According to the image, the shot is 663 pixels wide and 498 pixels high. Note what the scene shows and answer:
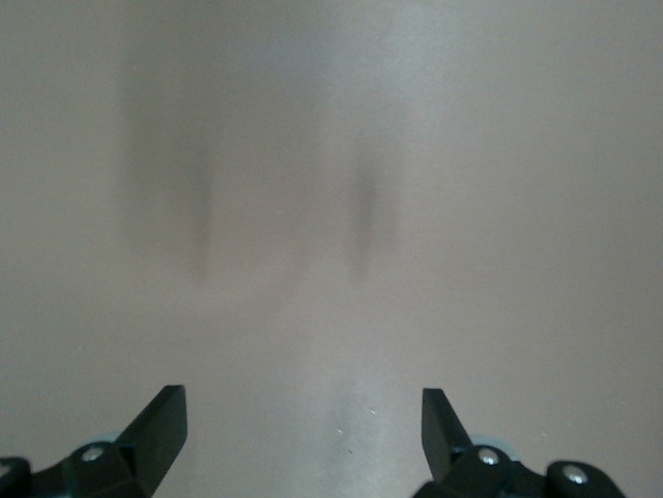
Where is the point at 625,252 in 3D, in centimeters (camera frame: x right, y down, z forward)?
(17.6, 0.1, 24.0)

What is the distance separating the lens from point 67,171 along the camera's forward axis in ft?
0.708

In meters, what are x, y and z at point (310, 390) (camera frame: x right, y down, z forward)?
(-0.014, 0.082, 0.234)

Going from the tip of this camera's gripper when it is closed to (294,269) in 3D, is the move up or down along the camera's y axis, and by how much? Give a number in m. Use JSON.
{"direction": "up", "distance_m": 0.049}

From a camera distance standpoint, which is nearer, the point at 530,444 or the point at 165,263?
the point at 165,263

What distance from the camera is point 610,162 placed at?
235mm

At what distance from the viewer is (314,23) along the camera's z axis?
219 millimetres

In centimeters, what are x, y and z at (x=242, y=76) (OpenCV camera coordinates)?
(-5.0, -9.5, 21.8)

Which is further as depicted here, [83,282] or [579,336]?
[579,336]

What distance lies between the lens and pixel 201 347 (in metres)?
0.228

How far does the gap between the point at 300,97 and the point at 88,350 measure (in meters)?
0.185

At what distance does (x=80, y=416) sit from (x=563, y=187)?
0.308 metres

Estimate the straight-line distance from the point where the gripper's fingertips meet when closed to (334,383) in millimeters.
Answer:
74

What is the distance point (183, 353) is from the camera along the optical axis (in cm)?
22.7

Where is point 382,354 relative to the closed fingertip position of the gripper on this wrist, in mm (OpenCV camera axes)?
(39, 1, 71)

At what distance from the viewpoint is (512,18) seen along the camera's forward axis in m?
0.225

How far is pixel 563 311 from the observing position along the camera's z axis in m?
0.240

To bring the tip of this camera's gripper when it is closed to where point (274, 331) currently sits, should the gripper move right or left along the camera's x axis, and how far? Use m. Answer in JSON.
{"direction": "left", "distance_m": 0.024}

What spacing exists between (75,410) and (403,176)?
228mm

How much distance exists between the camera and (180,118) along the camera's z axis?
218 mm

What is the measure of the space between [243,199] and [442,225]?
11.4 cm

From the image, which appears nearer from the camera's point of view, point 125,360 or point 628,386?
point 125,360

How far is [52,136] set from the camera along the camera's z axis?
0.703 feet

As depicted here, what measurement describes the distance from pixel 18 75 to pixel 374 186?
0.199 meters

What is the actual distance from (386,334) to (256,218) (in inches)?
3.96
